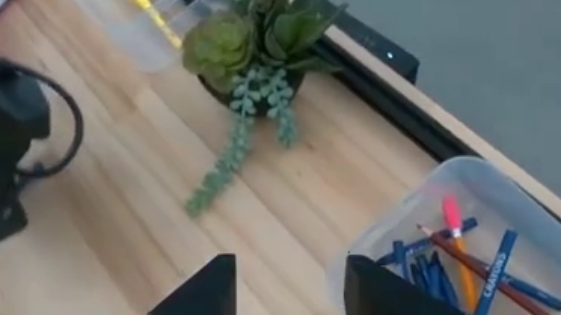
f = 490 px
Scanning the image right to left, which of the potted succulent at pixel (248, 45) or the brown pencil at pixel (439, 240) would the arm reach last?
(a) the potted succulent
(b) the brown pencil
a
In image coordinates where x increases rightward, what sign, positive or negative, does the horizontal displacement from the potted succulent at pixel (248, 45) to the blue pen at pixel (496, 272) have?
(a) positive
(b) negative
a
Is the brown pencil at pixel (439, 240) closer to the right or left edge of the photo?
(a) right
(b) left
a
